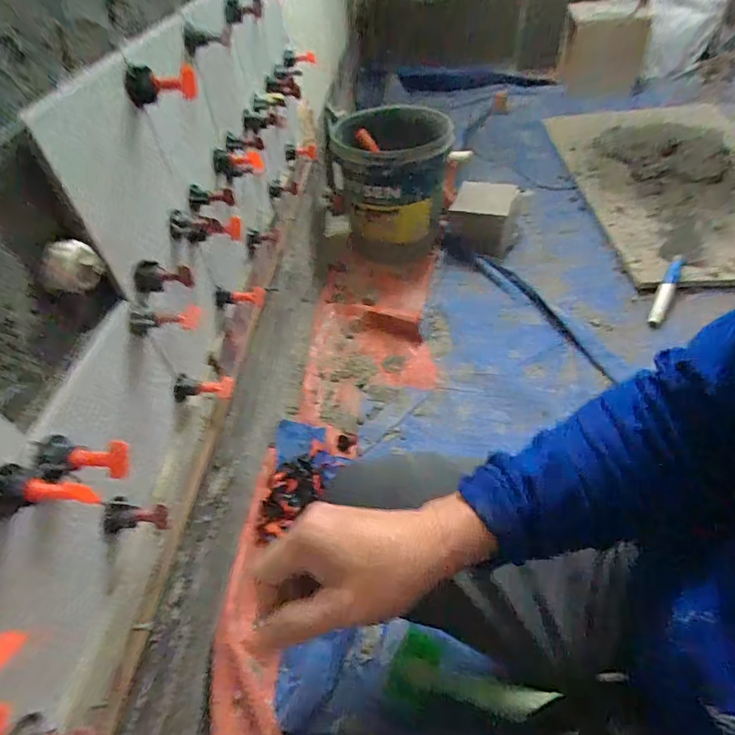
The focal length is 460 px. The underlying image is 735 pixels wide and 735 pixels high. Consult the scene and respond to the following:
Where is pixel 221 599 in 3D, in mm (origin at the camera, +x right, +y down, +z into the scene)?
(-214, 340, 672)

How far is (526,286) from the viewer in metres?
1.241

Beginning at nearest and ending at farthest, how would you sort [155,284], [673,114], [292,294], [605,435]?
1. [605,435]
2. [155,284]
3. [292,294]
4. [673,114]

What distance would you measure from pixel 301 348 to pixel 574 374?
625mm

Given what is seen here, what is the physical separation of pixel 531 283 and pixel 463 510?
42.64 inches

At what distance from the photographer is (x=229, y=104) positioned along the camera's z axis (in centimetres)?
64.3

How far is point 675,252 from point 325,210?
100.5 centimetres

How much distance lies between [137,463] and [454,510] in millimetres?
294

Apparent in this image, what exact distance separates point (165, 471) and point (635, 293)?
1.219m

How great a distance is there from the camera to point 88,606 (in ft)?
1.193

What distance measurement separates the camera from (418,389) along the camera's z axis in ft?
3.319

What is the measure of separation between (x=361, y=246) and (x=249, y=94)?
65.1 centimetres

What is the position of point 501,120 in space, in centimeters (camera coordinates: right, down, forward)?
(63.0, -115.8, 215.1)

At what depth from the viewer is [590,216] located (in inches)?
57.49

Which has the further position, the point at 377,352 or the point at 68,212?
the point at 377,352

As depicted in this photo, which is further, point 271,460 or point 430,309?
point 430,309

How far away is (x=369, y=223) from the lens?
1259 millimetres

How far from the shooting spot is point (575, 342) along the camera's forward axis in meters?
1.090

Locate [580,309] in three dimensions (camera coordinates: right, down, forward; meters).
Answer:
(0.547, -0.149, 1.179)

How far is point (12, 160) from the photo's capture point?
303mm

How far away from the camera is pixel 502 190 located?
1.334 metres

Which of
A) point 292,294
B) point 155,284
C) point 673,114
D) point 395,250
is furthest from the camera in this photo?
point 673,114

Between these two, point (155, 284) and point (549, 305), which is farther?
point (549, 305)
